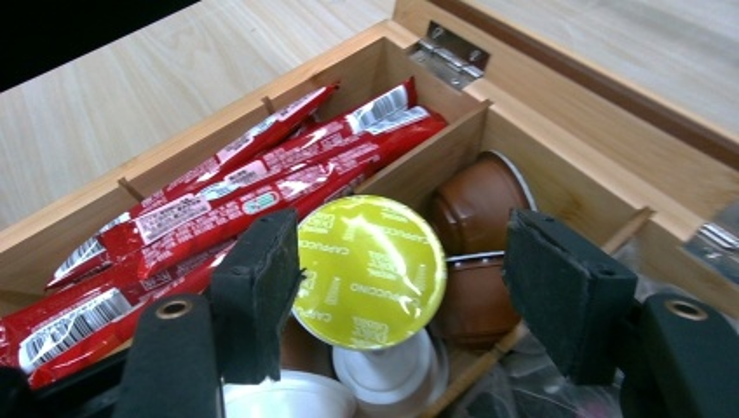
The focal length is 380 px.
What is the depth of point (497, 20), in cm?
15.9
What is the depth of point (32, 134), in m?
0.297
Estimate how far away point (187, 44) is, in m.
0.339
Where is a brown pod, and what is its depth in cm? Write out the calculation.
Position in the image: (476, 317)
Edge pixels: (464, 259), (480, 348)
Size in pixels = sqrt((480 - 464)^2 + (348 - 259)^2) = 90 px
Real size ≈ 3.5 cm
Depth = focal length * real size / size in pixels = 380 * 3.5 / 90 = 14.8 cm
